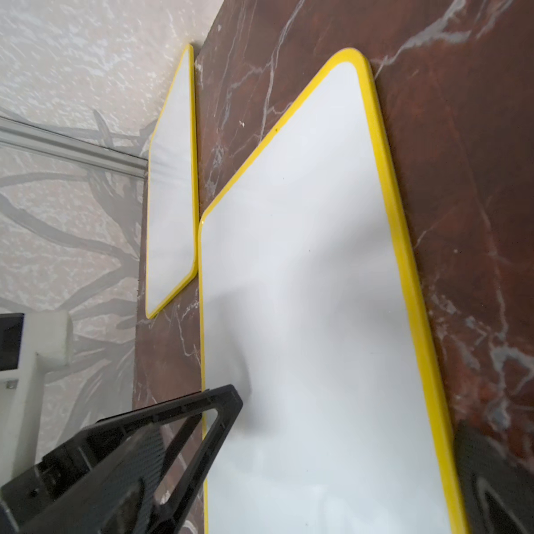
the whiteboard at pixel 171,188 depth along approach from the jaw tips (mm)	327
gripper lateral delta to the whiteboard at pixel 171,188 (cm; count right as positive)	-17.7
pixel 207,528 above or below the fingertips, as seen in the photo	below
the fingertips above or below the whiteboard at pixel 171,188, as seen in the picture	below
